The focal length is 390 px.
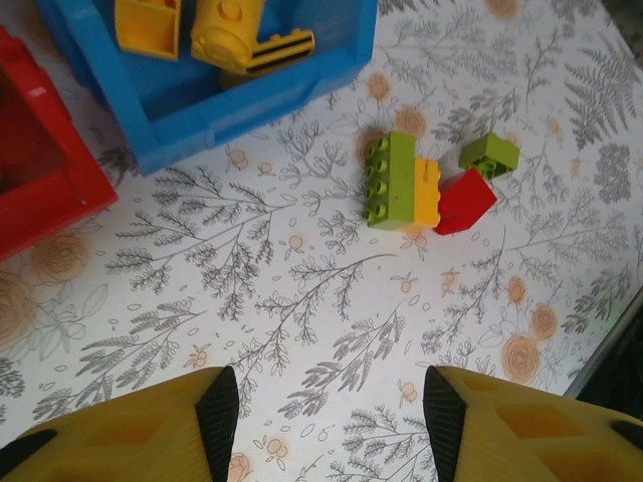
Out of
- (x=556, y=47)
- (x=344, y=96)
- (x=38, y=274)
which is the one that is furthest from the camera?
(x=556, y=47)

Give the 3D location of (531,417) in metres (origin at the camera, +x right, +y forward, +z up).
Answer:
(0.037, 0.070, -0.032)

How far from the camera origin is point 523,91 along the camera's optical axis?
1.191 ft

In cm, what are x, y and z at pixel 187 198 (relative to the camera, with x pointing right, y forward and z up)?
(-8.7, 24.8, 2.8)

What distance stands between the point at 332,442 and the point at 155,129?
0.713 ft

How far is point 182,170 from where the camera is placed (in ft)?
0.817

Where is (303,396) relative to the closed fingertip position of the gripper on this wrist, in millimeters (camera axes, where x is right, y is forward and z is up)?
(-16, 161, -66)

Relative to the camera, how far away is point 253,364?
0.247 metres

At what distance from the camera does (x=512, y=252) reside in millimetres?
331

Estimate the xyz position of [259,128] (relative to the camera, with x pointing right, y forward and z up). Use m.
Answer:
(-0.045, 0.271, 0.079)

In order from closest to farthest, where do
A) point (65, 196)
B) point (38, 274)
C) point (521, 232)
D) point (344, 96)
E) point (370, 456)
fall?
point (65, 196)
point (38, 274)
point (370, 456)
point (344, 96)
point (521, 232)

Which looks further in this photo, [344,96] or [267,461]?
[344,96]

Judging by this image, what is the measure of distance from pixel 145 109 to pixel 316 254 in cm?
14.3

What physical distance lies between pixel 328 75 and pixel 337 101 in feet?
0.208

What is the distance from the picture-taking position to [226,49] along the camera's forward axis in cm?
21.3

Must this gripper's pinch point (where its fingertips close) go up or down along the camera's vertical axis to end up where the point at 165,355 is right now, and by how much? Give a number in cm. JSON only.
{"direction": "down", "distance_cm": 3.3}

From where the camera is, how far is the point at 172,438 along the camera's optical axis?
0.061 metres

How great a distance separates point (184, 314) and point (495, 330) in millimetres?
237

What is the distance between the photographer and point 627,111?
16.15 inches

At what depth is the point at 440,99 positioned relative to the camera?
0.328 meters

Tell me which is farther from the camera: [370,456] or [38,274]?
[370,456]

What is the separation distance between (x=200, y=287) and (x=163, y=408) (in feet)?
0.585

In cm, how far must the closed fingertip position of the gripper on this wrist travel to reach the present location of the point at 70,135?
16.5

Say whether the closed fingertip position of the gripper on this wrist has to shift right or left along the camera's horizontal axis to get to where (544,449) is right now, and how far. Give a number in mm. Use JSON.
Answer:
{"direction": "right", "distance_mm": 30}

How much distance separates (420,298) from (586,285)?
17.8cm

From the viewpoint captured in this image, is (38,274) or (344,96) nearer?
(38,274)

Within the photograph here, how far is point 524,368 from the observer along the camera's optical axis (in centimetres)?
31.8
